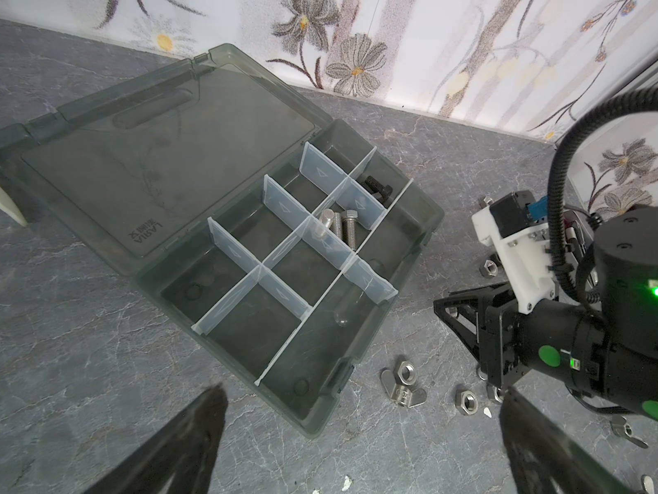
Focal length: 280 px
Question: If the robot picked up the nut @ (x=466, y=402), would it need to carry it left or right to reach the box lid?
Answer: left

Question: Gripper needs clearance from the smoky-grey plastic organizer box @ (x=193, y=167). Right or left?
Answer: right

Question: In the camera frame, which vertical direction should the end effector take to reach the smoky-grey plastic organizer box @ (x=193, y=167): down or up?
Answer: up

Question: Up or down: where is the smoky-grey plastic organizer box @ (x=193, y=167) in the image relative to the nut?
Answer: up

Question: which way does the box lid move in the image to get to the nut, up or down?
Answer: down

